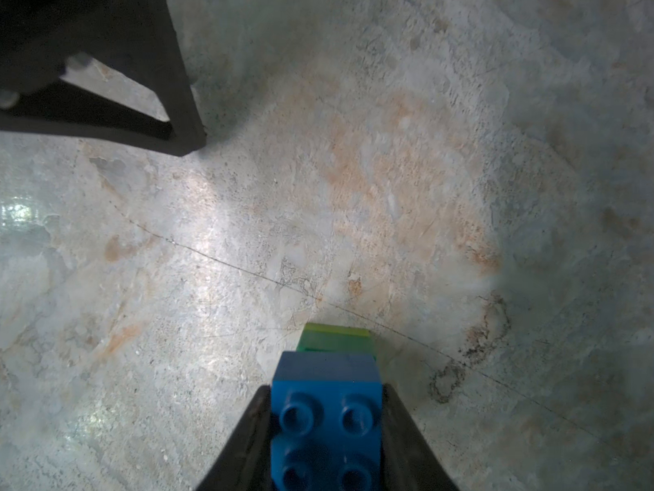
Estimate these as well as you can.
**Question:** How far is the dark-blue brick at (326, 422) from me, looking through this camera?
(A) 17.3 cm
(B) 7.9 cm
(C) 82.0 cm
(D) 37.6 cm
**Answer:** B

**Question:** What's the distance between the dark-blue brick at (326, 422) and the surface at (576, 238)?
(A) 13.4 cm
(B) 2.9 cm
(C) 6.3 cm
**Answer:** A

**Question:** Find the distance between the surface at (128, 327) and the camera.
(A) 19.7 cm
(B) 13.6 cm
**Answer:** B

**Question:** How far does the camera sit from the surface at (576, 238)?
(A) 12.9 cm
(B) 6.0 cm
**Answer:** A

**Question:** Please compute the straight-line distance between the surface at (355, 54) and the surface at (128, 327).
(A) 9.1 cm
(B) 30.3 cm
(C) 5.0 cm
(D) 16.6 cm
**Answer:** D

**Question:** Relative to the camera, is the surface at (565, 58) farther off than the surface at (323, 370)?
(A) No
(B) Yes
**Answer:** B

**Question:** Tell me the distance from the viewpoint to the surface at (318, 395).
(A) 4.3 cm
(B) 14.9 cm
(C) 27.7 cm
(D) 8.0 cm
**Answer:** D

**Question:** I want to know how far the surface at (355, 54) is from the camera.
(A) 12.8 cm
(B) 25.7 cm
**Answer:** A

